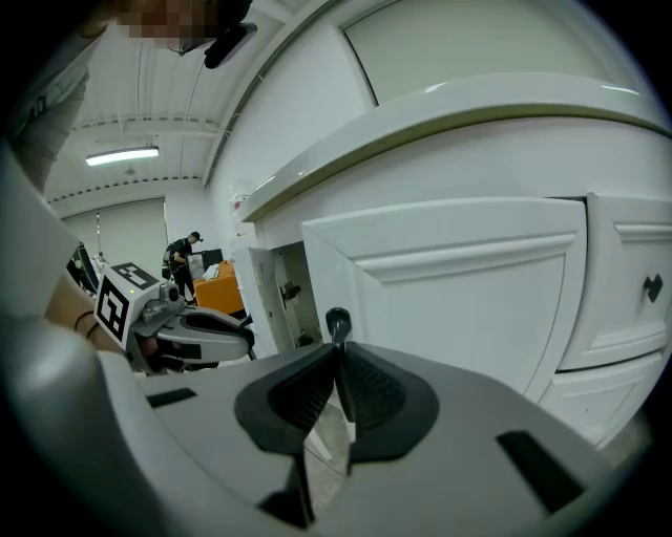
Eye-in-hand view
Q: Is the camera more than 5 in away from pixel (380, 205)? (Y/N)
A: Y
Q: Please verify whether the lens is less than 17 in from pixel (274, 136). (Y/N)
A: N
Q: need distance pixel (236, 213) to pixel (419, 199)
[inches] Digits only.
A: 51
